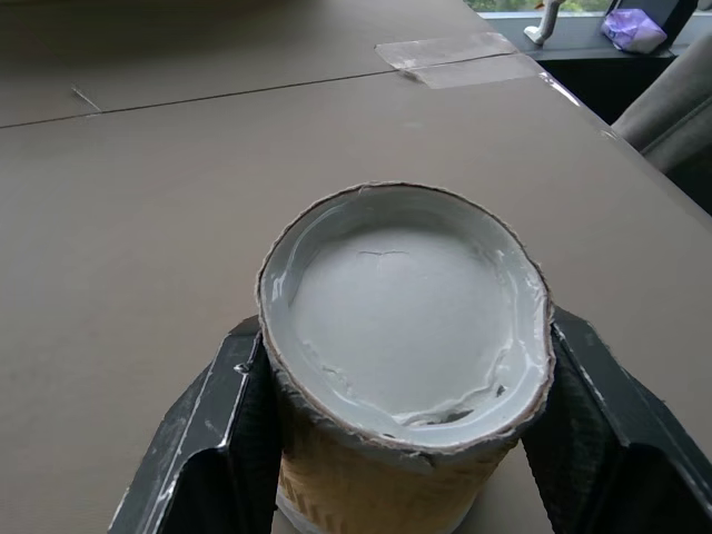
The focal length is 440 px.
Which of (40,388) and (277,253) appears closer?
(277,253)

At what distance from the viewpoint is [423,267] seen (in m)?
0.084

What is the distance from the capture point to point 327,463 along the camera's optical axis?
0.072m

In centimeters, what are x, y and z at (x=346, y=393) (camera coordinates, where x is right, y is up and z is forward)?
(-0.1, -2.0, 6.9)

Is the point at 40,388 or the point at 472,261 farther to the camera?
the point at 40,388

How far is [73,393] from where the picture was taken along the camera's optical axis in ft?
0.424

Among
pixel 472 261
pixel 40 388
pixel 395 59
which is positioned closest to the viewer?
pixel 472 261

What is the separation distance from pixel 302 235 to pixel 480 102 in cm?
22.7

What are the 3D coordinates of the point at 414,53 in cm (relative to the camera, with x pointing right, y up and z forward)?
(4.4, 14.7, 29.8)

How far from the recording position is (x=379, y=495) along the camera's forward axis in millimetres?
73

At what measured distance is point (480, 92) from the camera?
276mm

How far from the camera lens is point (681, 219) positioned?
0.698ft

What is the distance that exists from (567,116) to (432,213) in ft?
0.754

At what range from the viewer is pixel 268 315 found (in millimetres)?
74

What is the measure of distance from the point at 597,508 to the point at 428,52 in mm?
300

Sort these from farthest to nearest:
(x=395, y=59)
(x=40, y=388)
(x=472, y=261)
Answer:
(x=395, y=59) → (x=40, y=388) → (x=472, y=261)

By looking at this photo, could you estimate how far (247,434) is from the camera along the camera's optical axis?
66mm

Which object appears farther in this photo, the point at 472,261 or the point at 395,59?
the point at 395,59

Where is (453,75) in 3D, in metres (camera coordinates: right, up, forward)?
(0.068, 0.127, 0.286)

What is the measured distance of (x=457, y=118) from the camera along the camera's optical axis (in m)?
0.256

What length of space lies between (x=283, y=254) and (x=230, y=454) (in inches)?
1.37
